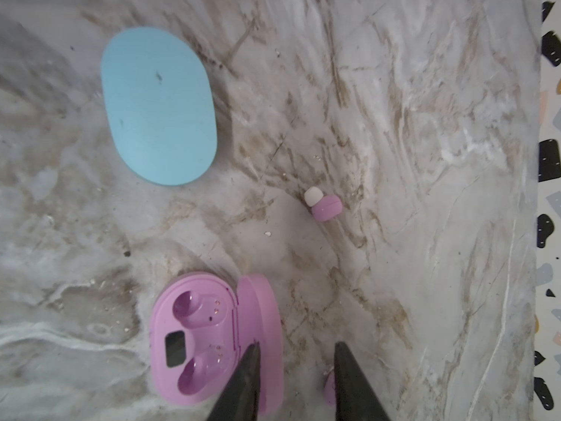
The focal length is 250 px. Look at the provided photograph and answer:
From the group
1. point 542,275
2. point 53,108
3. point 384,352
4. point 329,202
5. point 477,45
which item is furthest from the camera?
point 542,275

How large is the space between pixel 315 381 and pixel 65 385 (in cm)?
14.1

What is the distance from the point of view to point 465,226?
0.853 feet

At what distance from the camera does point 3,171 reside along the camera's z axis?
0.350 feet

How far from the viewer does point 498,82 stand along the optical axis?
281mm

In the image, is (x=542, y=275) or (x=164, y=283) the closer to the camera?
(x=164, y=283)

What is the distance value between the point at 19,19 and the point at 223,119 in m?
0.083

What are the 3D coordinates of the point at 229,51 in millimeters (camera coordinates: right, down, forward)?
(-27, -83, 143)

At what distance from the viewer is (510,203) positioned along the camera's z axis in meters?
0.309

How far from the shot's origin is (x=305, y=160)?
0.550 feet

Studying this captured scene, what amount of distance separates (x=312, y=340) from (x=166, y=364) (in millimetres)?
96

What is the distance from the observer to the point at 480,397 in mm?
293

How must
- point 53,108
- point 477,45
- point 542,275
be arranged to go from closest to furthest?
1. point 53,108
2. point 477,45
3. point 542,275

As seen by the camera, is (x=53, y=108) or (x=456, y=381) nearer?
(x=53, y=108)

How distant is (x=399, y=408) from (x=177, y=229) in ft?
0.801

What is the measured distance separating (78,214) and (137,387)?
8.3cm

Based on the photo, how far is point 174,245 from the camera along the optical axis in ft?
0.442

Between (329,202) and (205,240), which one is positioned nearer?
(205,240)

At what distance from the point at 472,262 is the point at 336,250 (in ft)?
0.656

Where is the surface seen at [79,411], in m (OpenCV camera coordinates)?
(-0.091, 0.085, 0.120)

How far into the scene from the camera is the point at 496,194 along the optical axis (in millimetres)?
290

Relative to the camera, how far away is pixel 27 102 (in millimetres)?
109

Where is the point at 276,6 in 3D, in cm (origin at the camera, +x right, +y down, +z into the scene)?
(-0.2, -11.5, 15.4)
